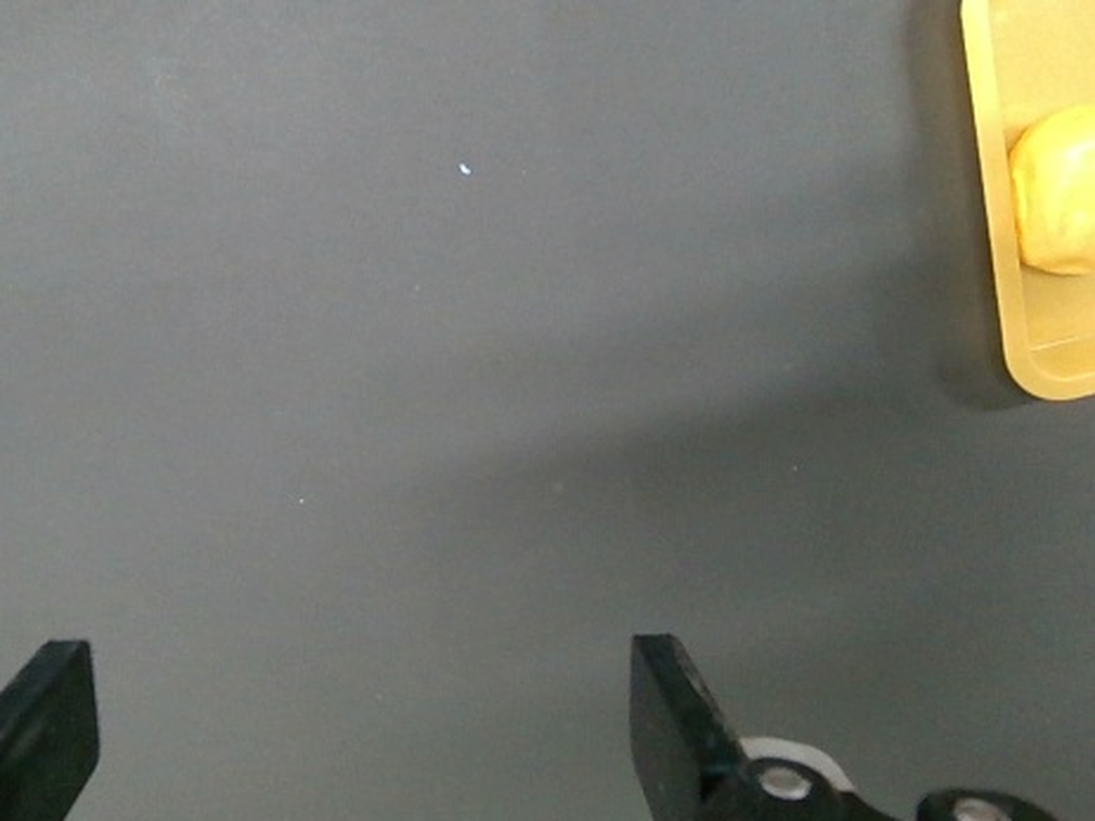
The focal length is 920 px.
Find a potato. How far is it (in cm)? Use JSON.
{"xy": [1079, 188], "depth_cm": 48.7}
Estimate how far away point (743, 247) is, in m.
0.539
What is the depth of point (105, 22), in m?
0.511
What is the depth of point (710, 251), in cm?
53.9
